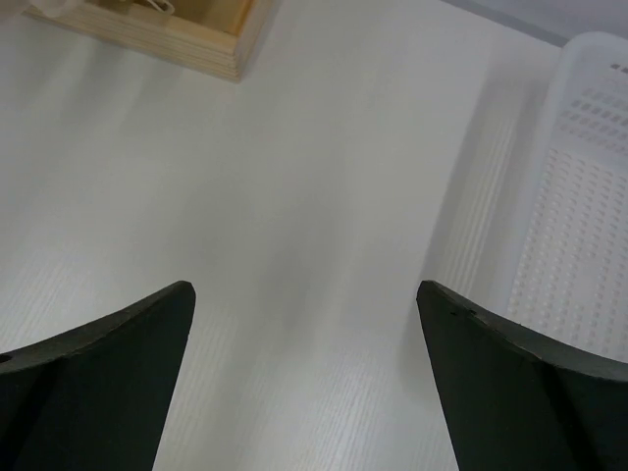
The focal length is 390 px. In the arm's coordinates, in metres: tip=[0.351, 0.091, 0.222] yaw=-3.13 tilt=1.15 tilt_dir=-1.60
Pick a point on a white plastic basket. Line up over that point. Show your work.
White plastic basket: pixel (589, 197)
Spot straight below the gripper: (287, 323)
Gap right in the image ≈ 0.315 m
Gap up in the image ≈ 0.130 m
Image right, in the arm's axes = (cos(yaw), sin(yaw)) = (cos(-3.13), sin(-3.13)) = (-1.000, -0.012)
Image up, in the arm's axes = (-sin(yaw), cos(yaw)) = (0.012, -1.000)
Move = gap right × image right + gap up × image up = 0.315 × (-1.000, -0.012) + 0.130 × (0.012, -1.000) = (-0.313, -0.134) m
Target = tip + move = (0.351, 0.091) + (-0.313, -0.134) = (0.038, -0.043) m
Distance to move = √((-0.313)² + (-0.134)²) = 0.340 m
Lined up before the move (within 0.02 m)? 0.340 ≥ 0.02, so no
